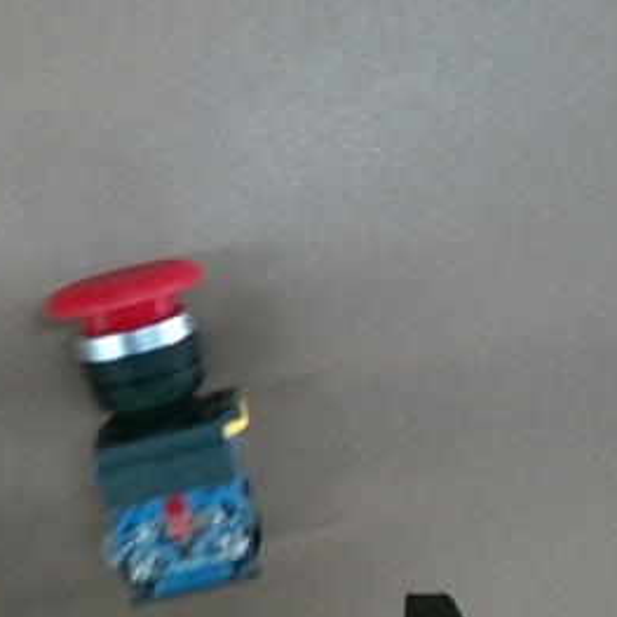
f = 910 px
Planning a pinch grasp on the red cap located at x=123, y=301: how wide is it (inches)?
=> 0.6
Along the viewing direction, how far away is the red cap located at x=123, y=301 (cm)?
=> 21.9
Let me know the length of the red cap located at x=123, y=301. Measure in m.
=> 0.036
